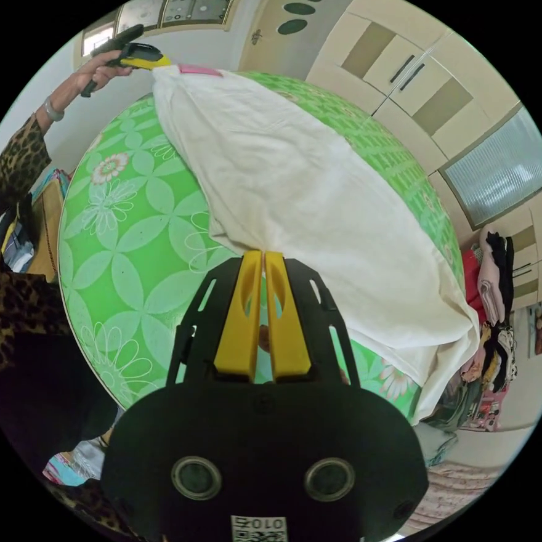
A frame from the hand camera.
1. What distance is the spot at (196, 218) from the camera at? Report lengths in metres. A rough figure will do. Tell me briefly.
In this image, the depth of the spot at (196, 218) is roughly 0.23 metres.
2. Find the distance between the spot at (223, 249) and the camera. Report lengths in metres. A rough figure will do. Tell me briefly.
The spot at (223, 249) sits 0.23 metres from the camera.
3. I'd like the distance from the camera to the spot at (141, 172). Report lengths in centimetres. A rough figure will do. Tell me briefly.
The spot at (141, 172) lies at roughly 22 centimetres from the camera.
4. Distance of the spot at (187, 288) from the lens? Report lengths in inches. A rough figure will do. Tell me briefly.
The depth of the spot at (187, 288) is 8 inches.
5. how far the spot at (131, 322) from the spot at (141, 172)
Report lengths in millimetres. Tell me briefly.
Straight-line distance, the spot at (131, 322) to the spot at (141, 172): 241 millimetres.
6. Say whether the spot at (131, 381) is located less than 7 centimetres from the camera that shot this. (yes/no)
No.
